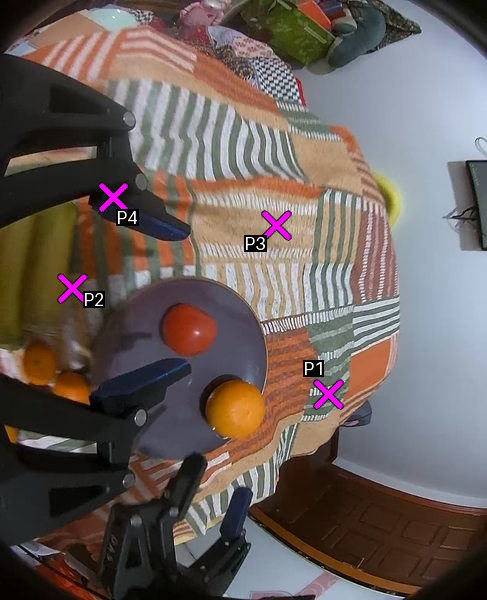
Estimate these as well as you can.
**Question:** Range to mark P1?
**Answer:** 14.3in

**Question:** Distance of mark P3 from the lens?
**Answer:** 10.7in

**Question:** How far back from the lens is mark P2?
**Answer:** 5.8in

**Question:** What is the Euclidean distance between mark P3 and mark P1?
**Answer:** 11.6in

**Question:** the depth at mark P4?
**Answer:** 2.4in

